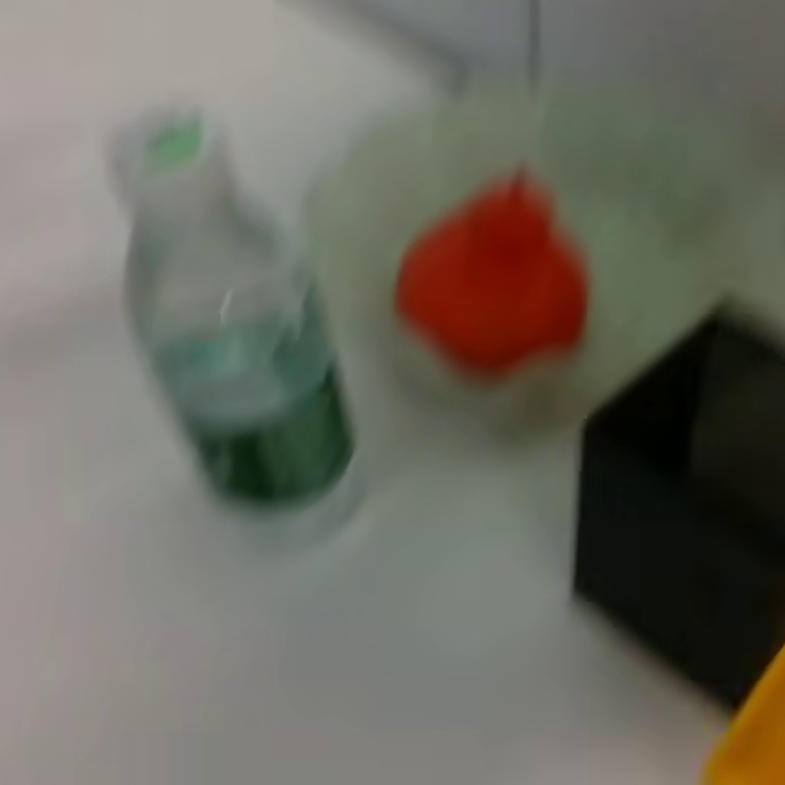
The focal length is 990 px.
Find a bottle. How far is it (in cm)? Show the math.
Location: (223, 303)
Endpoints: (145, 352), (310, 276)
Size in the image = √((310 − 145)² + (352 − 276)²) = 182 px
Physical size ≈ 5.4 cm
Depth = focal length × physical size / size in the image = 990 × 5.4 / 182 = 29.4 cm
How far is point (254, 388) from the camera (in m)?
0.310
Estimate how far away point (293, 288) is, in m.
0.303
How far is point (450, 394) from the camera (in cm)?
41.9
